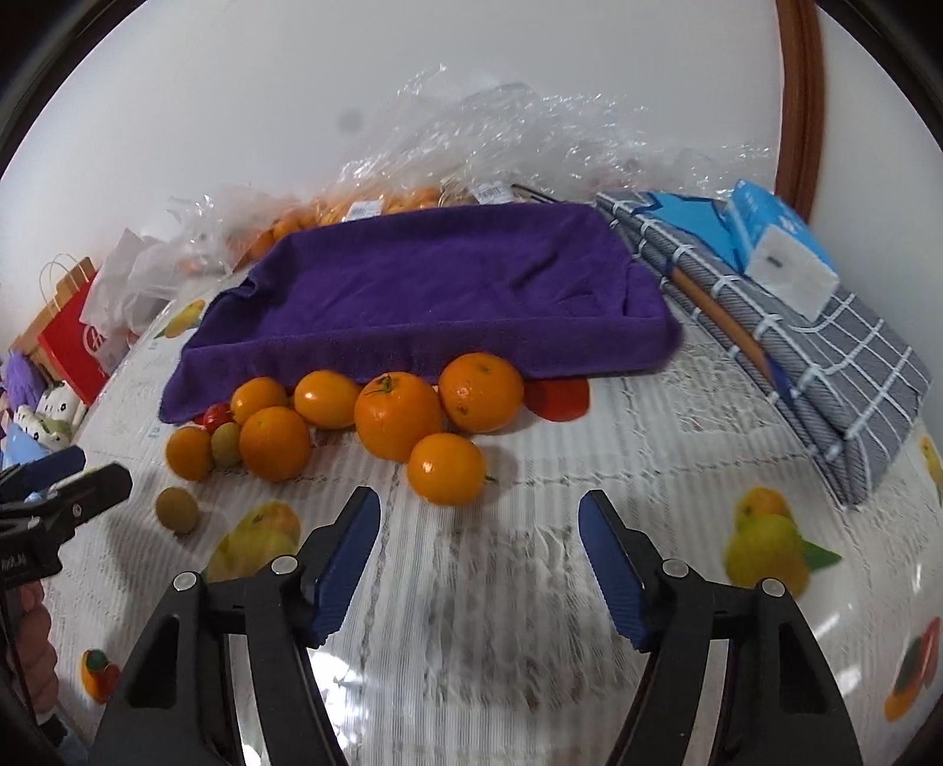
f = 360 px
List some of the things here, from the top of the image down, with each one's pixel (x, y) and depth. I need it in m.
clear plastic bag: [448, 129], 0.368 m
orange fruit: [289, 223], 0.394 m
orange fruit: [264, 241], 0.378 m
purple towel: [550, 290], 0.252 m
orange fruit: [481, 392], 0.164 m
orange fruit: [257, 394], 0.179 m
orange fruit: [326, 399], 0.174 m
orange fruit: [394, 411], 0.153 m
small red fruit: [217, 415], 0.181 m
small brown round fruit: [224, 441], 0.166 m
orange fruit: [274, 444], 0.155 m
orange fruit: [188, 452], 0.157 m
orange fruit: [444, 469], 0.141 m

